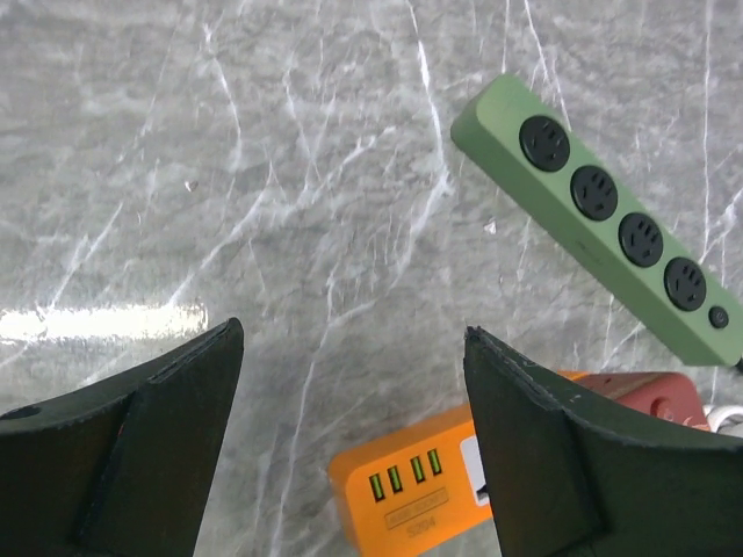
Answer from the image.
Input: Which is closest to the gripper fingers — the green power strip at (512, 136) or the orange power strip at (409, 487)?
Output: The orange power strip.
